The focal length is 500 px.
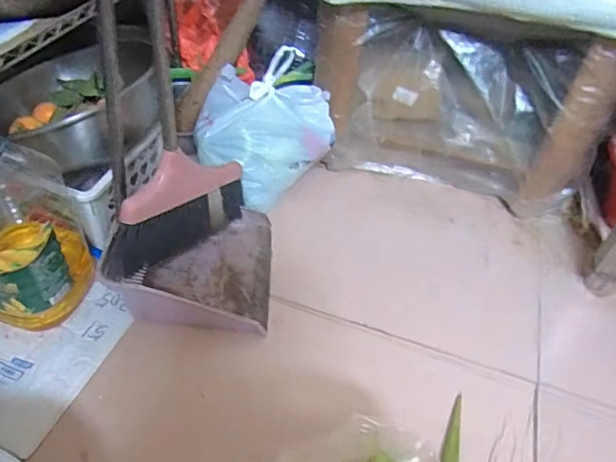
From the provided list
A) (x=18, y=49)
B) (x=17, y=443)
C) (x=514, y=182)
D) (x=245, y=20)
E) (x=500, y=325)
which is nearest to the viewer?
(x=17, y=443)

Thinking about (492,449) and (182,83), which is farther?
(182,83)

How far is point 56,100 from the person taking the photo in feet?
2.767

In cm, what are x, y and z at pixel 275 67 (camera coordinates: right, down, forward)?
(-5.6, -27.9, 85.3)

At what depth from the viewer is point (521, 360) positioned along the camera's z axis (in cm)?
77.6

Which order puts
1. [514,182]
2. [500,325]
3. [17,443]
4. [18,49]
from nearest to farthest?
[17,443]
[18,49]
[500,325]
[514,182]

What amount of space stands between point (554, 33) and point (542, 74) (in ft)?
0.209

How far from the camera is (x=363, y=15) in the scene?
2.738 ft

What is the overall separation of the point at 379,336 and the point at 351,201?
1.092ft

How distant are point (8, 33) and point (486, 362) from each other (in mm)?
850

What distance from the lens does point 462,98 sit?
917 mm

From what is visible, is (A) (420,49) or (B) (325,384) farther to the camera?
(A) (420,49)

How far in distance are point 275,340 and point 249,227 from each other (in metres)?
0.235

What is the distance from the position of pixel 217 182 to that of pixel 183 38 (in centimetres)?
43.5

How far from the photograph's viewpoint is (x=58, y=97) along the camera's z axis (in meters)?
0.841

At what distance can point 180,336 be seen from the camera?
0.742 meters

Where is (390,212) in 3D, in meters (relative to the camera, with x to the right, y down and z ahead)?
(0.162, -0.036, 1.015)

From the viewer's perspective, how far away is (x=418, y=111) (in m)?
0.952

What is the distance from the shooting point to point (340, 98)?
954 millimetres

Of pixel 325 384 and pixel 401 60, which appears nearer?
pixel 325 384

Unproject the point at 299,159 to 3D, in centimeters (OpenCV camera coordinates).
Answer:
(-1.7, -12.9, 90.8)

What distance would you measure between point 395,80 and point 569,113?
28.5 centimetres

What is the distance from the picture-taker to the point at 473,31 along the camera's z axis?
0.867 meters
